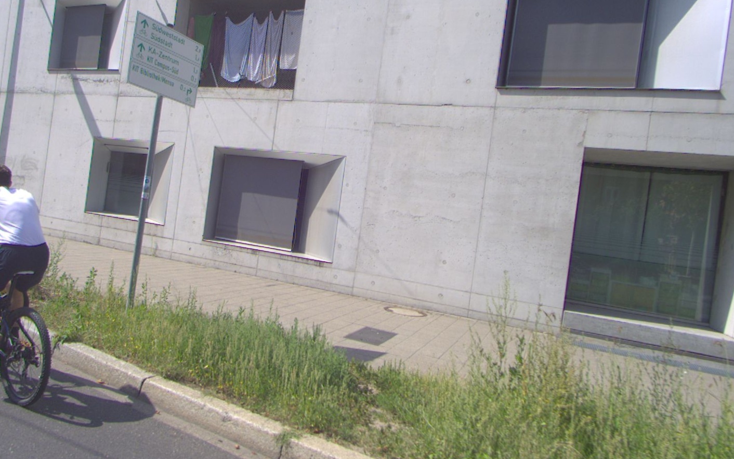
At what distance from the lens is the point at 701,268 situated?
9690 millimetres

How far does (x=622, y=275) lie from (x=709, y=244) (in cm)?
147

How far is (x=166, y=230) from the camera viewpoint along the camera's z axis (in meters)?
11.9

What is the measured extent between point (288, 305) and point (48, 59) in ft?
35.7

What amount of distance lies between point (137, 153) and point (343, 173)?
6123 mm

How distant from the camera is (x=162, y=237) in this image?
1191 centimetres

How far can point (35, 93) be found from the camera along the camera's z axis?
13.6m

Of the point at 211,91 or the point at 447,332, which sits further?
the point at 211,91

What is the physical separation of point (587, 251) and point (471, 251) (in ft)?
8.13

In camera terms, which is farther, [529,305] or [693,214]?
[693,214]

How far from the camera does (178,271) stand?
33.7ft

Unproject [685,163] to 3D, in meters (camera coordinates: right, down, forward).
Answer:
(5.31, -1.07, 9.19)

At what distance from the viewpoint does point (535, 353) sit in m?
7.44

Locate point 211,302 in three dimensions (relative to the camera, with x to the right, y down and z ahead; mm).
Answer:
(-2421, 1083, 7759)

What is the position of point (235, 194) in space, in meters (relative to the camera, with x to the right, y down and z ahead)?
(-3.06, -0.78, 11.57)

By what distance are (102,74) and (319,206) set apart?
279 inches

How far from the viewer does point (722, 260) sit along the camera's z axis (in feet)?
31.0

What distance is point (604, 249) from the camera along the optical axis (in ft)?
33.6

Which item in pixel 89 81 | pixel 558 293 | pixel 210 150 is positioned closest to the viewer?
pixel 558 293

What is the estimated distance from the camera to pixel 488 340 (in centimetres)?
793

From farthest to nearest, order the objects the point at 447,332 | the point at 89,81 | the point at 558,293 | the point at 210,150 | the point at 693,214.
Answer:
the point at 89,81
the point at 210,150
the point at 693,214
the point at 558,293
the point at 447,332

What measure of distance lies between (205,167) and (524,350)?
7812 millimetres
